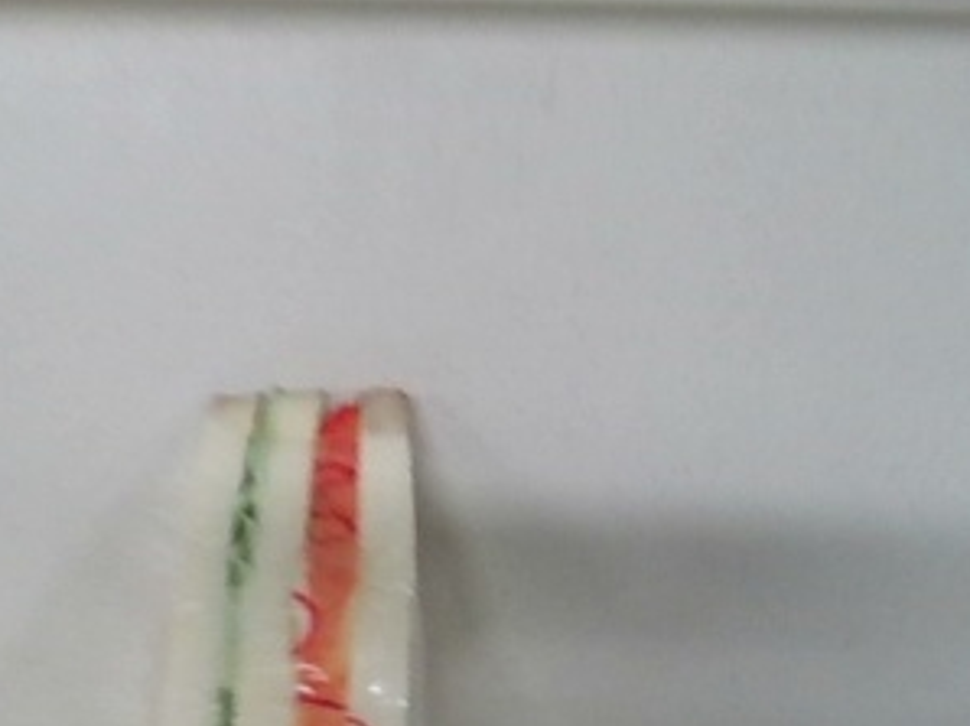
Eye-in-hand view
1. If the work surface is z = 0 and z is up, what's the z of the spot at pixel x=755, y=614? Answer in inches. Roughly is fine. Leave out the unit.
0
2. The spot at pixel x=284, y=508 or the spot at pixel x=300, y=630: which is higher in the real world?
spot at pixel x=300, y=630
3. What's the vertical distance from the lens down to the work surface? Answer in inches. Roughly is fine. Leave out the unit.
12
